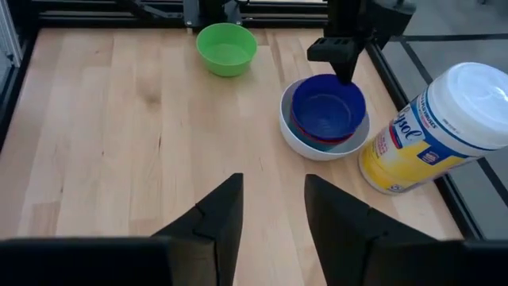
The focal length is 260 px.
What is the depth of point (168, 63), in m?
0.515
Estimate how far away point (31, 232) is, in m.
0.341
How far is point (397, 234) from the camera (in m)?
0.061
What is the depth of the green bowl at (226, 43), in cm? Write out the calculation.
True size ≈ 11.7 cm
Edge pixels: (198, 50), (256, 50)
Size in pixels = 256 - 198 = 58 px
Depth = focal length * true size / size in pixels = 260 * 11.7 / 58 = 52.4 cm
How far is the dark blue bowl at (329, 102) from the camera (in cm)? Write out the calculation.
True size ≈ 11.9 cm
Edge pixels: (297, 89), (359, 125)
Size in pixels = sqrt((359 - 297)^2 + (125 - 89)^2) = 72 px
Depth = focal length * true size / size in pixels = 260 * 11.9 / 72 = 43.0 cm
